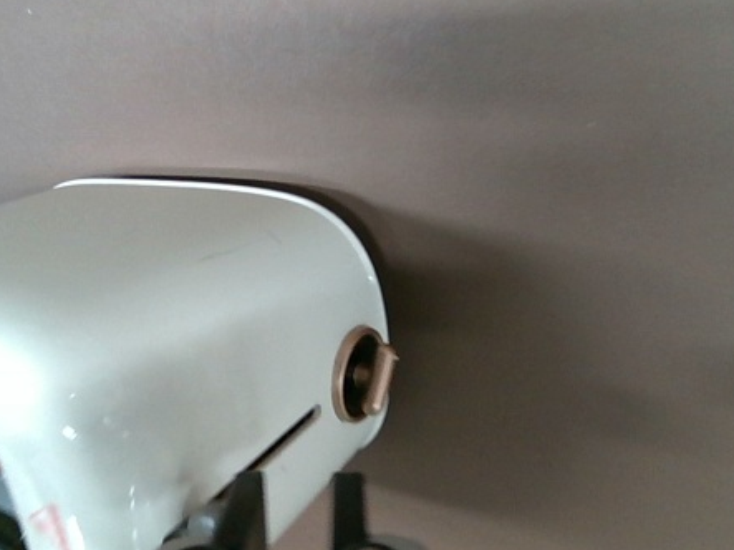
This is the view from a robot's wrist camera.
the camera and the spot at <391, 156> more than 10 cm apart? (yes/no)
yes
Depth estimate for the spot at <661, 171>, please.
approx. 21.9 cm
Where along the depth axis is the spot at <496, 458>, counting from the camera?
approx. 29.3 cm
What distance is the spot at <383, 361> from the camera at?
approx. 25.3 cm
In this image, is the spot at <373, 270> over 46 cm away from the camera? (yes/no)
no
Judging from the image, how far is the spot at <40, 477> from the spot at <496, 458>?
approx. 19.5 cm
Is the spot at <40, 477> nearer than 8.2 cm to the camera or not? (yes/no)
no
